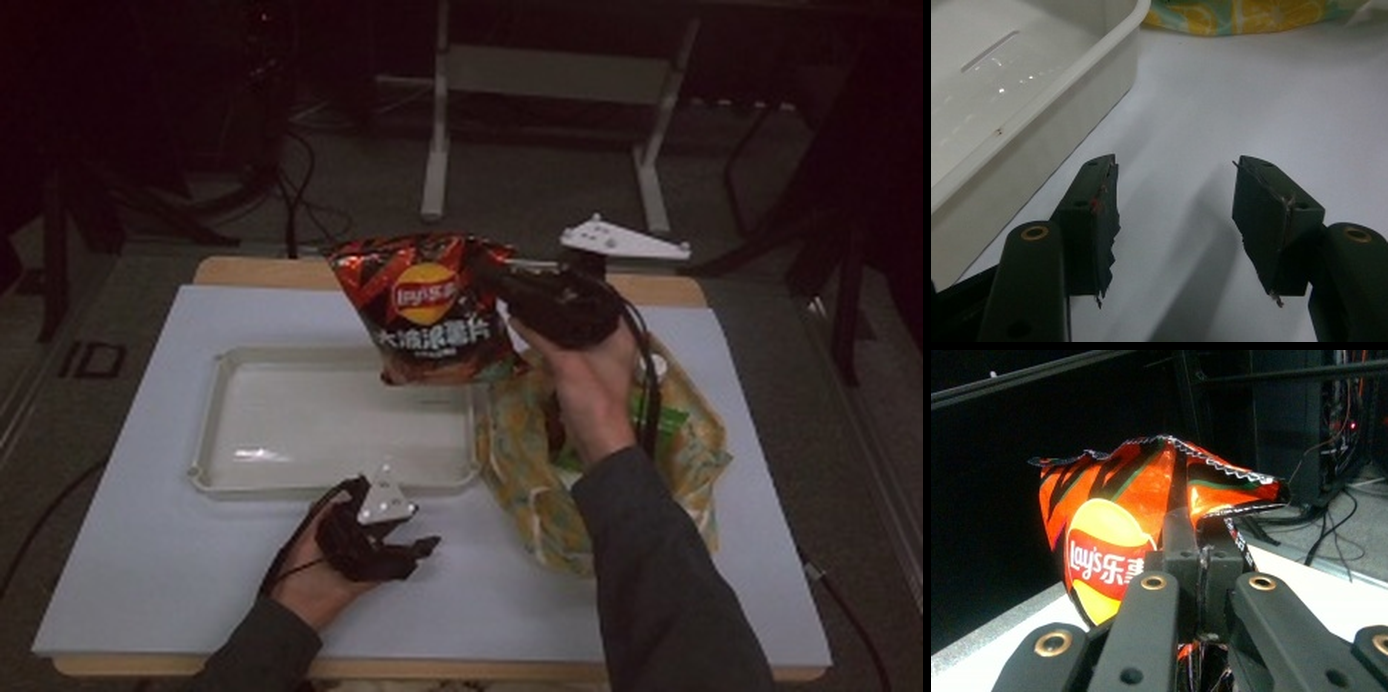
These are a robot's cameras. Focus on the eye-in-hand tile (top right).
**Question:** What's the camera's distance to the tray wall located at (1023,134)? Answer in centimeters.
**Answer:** approx. 8.9 centimeters

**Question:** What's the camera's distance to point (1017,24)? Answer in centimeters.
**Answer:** approx. 15.6 centimeters

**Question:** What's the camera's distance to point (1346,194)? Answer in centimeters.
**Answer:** approx. 12.4 centimeters

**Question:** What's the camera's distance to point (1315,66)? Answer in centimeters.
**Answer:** approx. 15.7 centimeters

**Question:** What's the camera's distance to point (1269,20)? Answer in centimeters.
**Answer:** approx. 15.7 centimeters

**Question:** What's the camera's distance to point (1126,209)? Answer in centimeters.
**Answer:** approx. 11.5 centimeters

